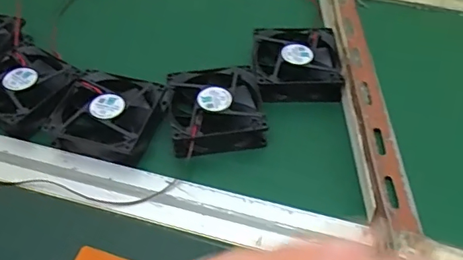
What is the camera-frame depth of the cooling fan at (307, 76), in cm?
47.0
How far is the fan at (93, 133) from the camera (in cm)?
42.3
